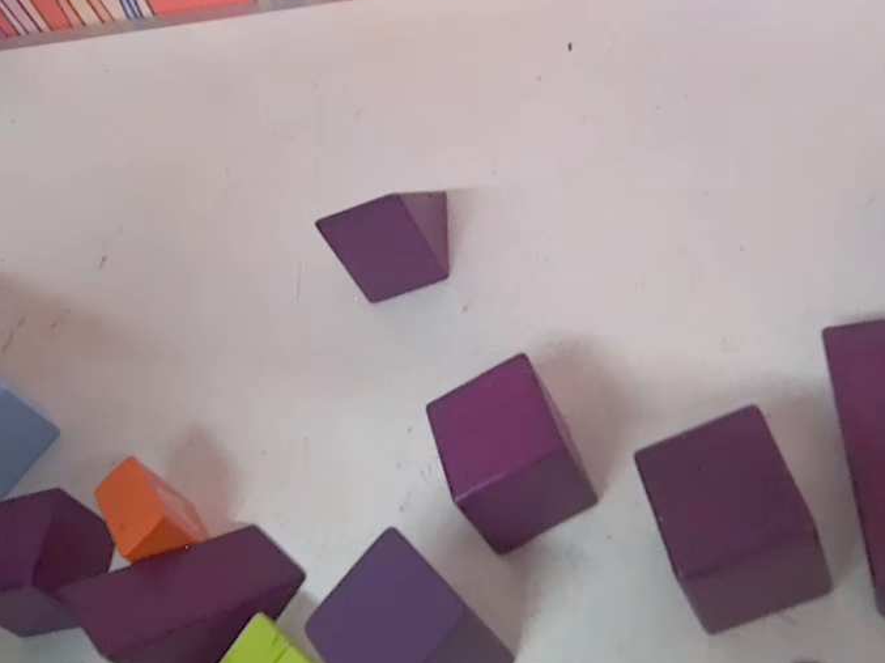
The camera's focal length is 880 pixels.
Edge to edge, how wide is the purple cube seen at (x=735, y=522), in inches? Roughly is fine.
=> Best guess: 1 in.
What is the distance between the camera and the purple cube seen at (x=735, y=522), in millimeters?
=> The camera is 180 mm from the purple cube seen at (x=735, y=522).
